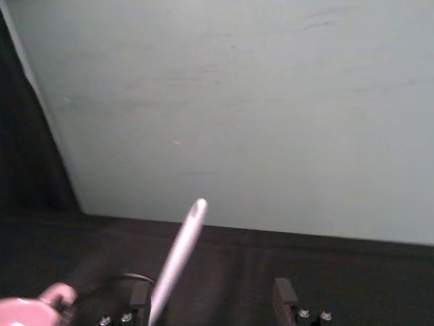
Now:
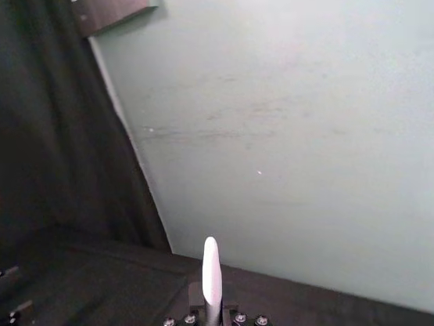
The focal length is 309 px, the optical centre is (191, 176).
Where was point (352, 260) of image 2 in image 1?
[258, 222]
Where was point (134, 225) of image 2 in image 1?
[48, 203]
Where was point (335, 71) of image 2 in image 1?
[241, 42]
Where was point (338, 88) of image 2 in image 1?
[244, 58]
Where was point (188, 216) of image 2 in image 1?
[106, 192]
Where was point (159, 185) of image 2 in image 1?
[76, 160]
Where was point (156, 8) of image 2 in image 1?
out of view
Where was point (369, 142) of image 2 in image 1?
[270, 109]
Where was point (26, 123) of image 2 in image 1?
out of view
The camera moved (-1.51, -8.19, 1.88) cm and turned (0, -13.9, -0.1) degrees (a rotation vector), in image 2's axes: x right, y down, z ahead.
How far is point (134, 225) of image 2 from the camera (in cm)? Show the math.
Same point in image 1: (48, 203)
Lens distortion: small
Without the rotation = (48, 203) rotated by (0, 13.9, 0.1) degrees = (131, 201)
Parallax in y = 201 − 225 = -24 px
Pixels from centre = 201 − 176 = 25 px
Depth = (focal length × move down − pixels from centre × move ahead) / parallax = (309 × (-8.19) − 25 × 1.88) / (-24) = (-2530.71 − 47) / (-24) = -2577.71 / (-24) = 107.4 cm
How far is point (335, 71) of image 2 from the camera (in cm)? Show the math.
Same point in image 1: (241, 42)
Lens distortion: small
Without the rotation = (241, 42) rotated by (0, 13.9, 0.1) degrees = (323, 32)
Parallax in y = 32 − 71 = -39 px
Pixels from centre = 32 − 176 = -144 px
Depth = (focal length × move down − pixels from centre × move ahead) / parallax = (309 × (-8.19) − (-144) × 1.88) / (-39) = (-2530.71 − (-270.72)) / (-39) = -2259.99 / (-39) = 57.9 cm
